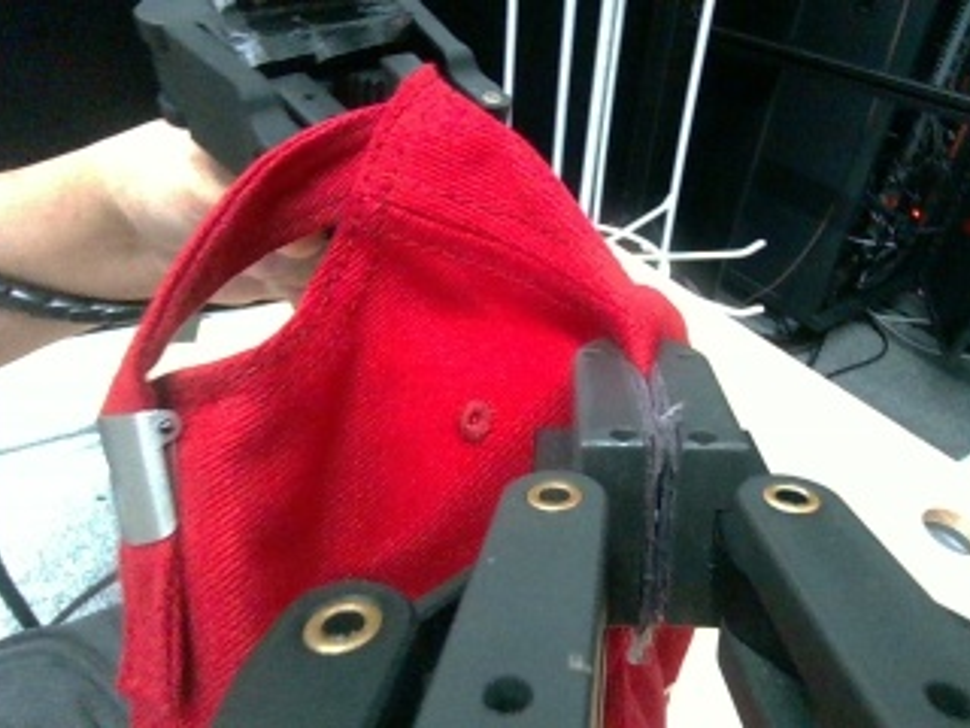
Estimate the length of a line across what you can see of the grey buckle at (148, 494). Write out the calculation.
Real span: about 1.9 cm
Endpoints: (136, 412), (156, 541)
Apparent span = sqrt((156 - 136)^2 + (541 - 412)^2) = 131 px
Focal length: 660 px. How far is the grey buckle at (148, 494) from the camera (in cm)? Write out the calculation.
Depth = focal length * real span / apparent span = 660 * 1.9 / 131 = 9.6 cm
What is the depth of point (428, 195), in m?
0.11
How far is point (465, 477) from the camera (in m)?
0.12
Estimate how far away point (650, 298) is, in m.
0.12
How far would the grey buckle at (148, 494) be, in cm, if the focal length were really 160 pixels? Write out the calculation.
Depth = focal length * real span / apparent span = 160 * 1.9 / 131 = 2.3 cm
